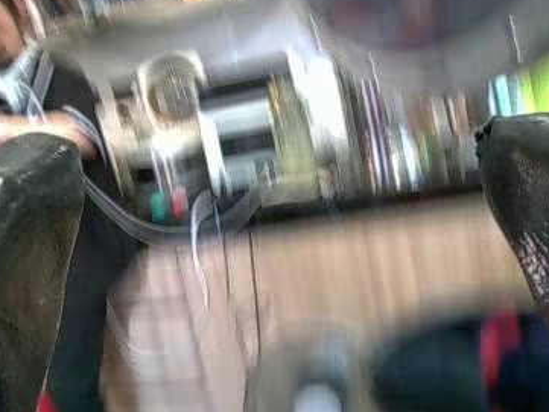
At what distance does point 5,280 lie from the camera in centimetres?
6.6

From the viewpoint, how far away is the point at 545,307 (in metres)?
0.09

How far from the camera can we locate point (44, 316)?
78 millimetres

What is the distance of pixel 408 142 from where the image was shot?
106.7 cm

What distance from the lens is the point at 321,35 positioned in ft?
1.62

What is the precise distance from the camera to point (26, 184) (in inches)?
2.92

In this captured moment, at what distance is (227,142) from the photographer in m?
1.15

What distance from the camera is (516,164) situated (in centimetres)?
9.2

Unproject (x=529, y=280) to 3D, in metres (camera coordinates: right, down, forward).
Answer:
(0.038, 0.011, 0.094)

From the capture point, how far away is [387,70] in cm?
47.7
